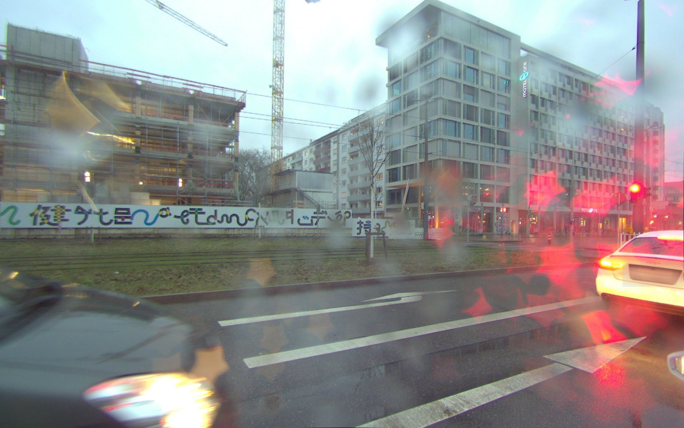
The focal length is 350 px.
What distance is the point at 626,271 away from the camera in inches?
211

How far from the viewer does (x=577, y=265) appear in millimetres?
5914

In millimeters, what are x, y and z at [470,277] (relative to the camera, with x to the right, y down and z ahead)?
(3230, 1510, 9041)

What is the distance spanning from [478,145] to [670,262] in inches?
2339

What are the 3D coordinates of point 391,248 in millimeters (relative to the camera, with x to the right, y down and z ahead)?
(2467, 1596, 18400)

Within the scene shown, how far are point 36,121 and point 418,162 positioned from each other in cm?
4920

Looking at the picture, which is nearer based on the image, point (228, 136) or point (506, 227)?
point (228, 136)

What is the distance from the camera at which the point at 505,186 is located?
64050 mm

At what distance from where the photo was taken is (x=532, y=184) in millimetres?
64097

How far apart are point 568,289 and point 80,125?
4302 centimetres

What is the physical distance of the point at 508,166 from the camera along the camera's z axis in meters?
63.8

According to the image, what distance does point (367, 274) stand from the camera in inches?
316

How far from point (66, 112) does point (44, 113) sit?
67.9 inches

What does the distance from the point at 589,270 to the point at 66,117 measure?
149 feet

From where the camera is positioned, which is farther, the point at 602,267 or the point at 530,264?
the point at 530,264

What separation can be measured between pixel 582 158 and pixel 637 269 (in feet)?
269

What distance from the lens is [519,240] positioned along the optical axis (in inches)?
1010

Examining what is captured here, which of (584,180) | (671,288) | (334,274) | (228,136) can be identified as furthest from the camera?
(584,180)

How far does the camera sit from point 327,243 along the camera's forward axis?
21.2 metres

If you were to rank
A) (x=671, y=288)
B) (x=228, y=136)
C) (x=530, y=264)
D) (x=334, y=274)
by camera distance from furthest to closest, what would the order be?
(x=228, y=136) → (x=530, y=264) → (x=334, y=274) → (x=671, y=288)

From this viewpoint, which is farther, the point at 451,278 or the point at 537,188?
the point at 537,188

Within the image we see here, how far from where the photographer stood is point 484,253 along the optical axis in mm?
14789

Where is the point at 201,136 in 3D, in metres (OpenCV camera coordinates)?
(-18.81, -10.14, 46.17)
